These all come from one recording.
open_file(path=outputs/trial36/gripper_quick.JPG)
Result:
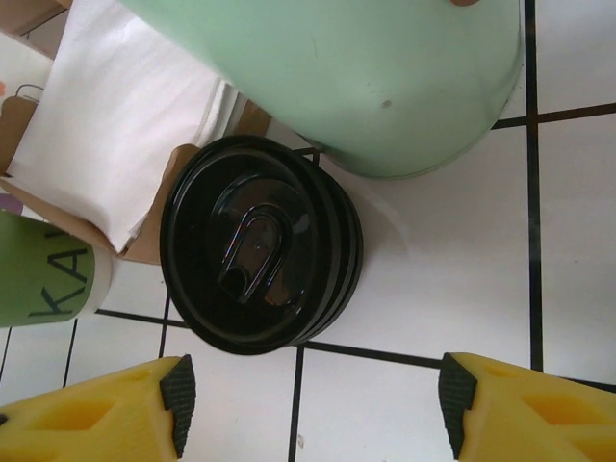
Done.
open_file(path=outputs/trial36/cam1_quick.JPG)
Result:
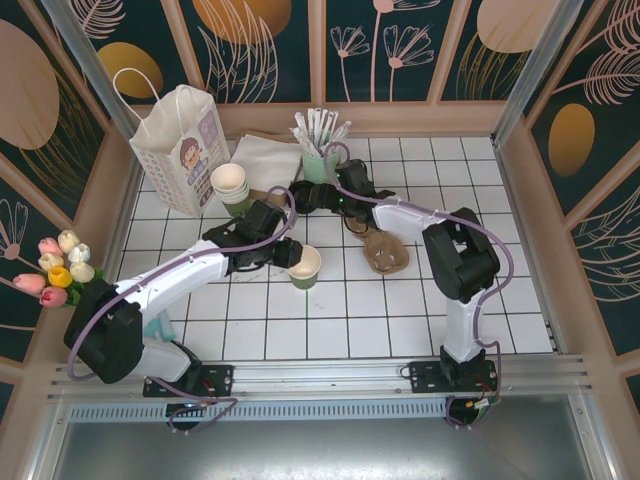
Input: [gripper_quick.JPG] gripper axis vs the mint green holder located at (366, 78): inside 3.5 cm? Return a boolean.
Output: False
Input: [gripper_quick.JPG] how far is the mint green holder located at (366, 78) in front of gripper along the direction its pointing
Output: 5.2 cm
